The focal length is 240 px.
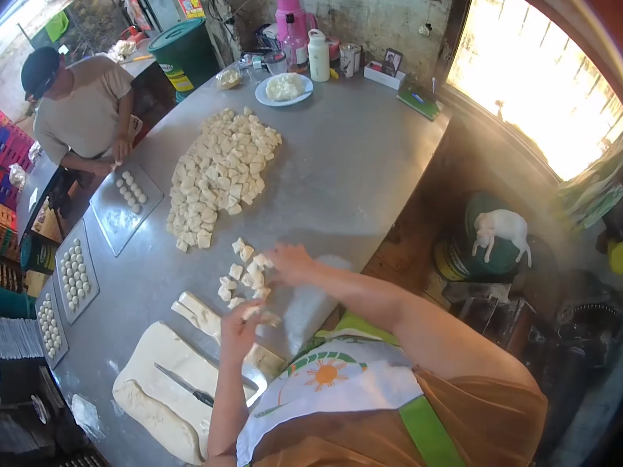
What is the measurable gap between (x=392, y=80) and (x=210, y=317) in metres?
1.211

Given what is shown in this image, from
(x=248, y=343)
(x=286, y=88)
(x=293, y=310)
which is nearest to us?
(x=248, y=343)

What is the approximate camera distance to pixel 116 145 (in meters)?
0.745

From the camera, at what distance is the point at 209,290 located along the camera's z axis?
0.670 m

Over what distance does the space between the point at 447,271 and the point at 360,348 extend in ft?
3.789

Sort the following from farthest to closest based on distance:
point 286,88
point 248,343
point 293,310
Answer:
point 286,88 → point 293,310 → point 248,343

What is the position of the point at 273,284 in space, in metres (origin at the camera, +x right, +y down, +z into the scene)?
(-0.106, 0.145, 0.663)

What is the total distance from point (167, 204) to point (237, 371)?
67.7 centimetres

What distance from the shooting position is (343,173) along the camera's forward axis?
0.799 m

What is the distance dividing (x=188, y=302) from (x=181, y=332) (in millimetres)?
107

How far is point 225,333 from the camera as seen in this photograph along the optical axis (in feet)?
1.312

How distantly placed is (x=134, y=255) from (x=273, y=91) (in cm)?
87.4

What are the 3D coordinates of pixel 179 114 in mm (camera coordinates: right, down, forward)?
(-603, -561, 892)

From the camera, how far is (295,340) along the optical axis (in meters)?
0.609

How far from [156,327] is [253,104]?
37.32 inches

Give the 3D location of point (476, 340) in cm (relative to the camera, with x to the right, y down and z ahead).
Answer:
(21.3, 13.3, 22.8)

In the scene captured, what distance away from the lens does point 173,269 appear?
70.1 centimetres

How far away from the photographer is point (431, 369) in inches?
8.84

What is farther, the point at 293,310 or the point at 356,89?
the point at 356,89

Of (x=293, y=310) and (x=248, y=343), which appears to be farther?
(x=293, y=310)

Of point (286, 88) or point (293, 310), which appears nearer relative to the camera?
point (293, 310)

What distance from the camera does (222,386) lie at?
1.194 ft

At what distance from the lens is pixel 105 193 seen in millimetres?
776
